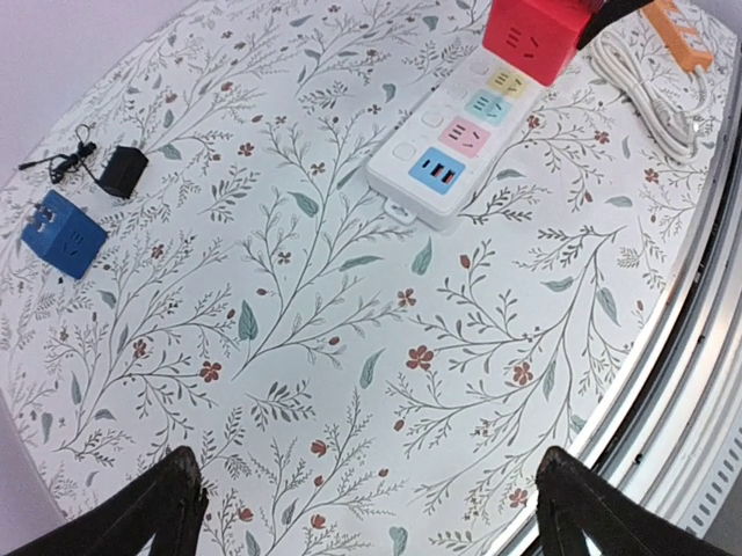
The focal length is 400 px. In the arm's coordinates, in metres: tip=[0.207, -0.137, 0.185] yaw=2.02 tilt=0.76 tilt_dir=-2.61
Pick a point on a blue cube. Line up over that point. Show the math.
Blue cube: pixel (60, 232)
Going straight down, the gripper lands at: (389, 429)
Error right in the picture ≈ -0.292 m
Error up in the picture ≈ 0.147 m
Picture right, in the arm's axes = (cos(yaw), sin(yaw)) = (cos(2.02), sin(2.02)) = (-0.434, 0.901)
Picture up, in the arm's axes = (-sin(yaw), cos(yaw)) = (-0.901, -0.434)
Move = error right * picture right + error up * picture up = -0.292 * (-0.434, 0.901) + 0.147 * (-0.901, -0.434) = (-0.006, -0.327) m
New position = tip + move = (0.207, -0.137) + (-0.006, -0.327) = (0.201, -0.464) m
Distance to move = sqrt((-0.006)^2 + (-0.327)^2) = 0.327 m
Lined up to begin with (within 0.02 m)? 0.327 >= 0.02, so no
